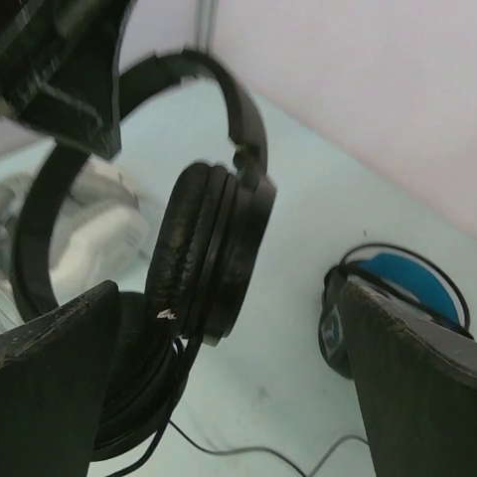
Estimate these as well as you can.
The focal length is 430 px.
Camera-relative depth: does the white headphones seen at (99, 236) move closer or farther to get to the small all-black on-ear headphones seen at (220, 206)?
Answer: closer
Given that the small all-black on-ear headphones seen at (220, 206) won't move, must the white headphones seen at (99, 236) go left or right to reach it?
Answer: right
